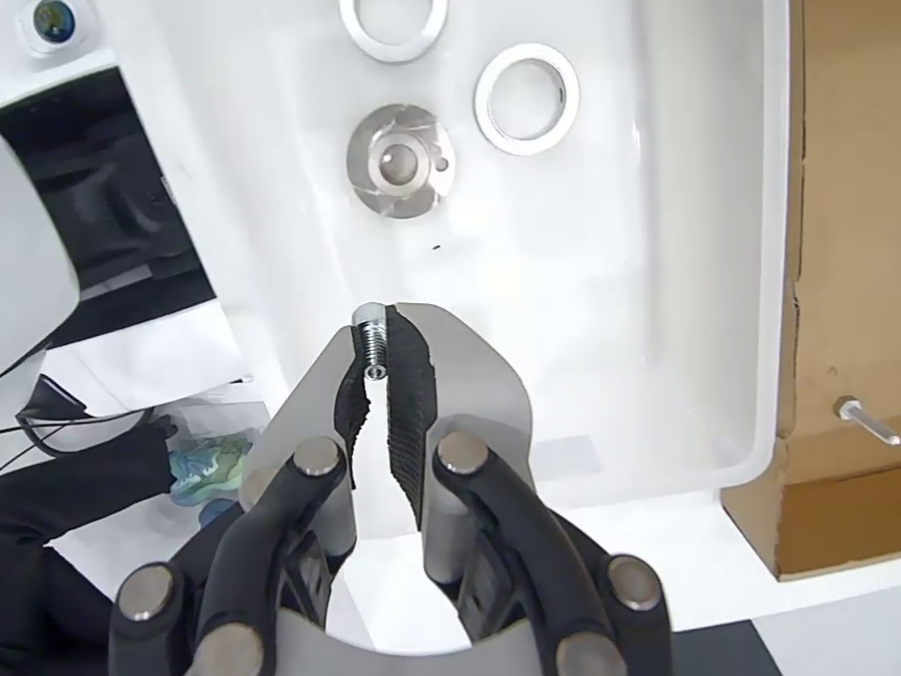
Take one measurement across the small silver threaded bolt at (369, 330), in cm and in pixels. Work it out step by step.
Real size ≈ 2.0 cm
Edges: (368, 303), (372, 380)
Apparent size = √((372 - 368)² + (380 - 303)²) = 77 px
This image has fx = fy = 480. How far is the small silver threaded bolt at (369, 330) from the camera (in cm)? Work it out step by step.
Depth = focal length × real size / apparent size = 480 × 2.0 / 77 = 12.5 cm
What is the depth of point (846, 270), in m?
0.254
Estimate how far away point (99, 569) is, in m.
1.423
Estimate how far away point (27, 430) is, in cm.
123.9
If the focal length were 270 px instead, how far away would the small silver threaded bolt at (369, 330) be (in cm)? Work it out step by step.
Depth = focal length × real size / apparent size = 270 × 2.0 / 77 = 7.0 cm
